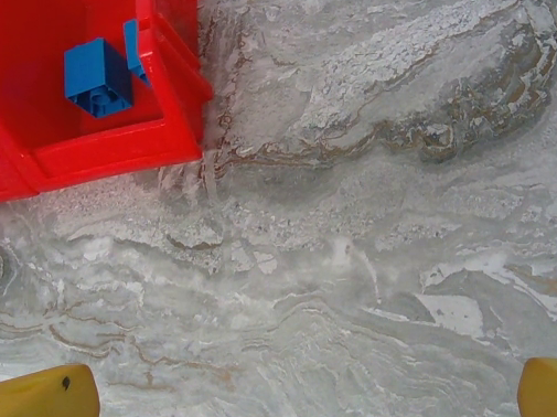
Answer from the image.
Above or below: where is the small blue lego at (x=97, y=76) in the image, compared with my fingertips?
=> In the image, the small blue lego at (x=97, y=76) is above the fingertips.
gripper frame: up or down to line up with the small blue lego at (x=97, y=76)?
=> You'd move up.
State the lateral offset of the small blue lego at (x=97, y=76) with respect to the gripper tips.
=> About 0.138 meters left, I think.
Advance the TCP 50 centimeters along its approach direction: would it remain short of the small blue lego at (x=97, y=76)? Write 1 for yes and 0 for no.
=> 0
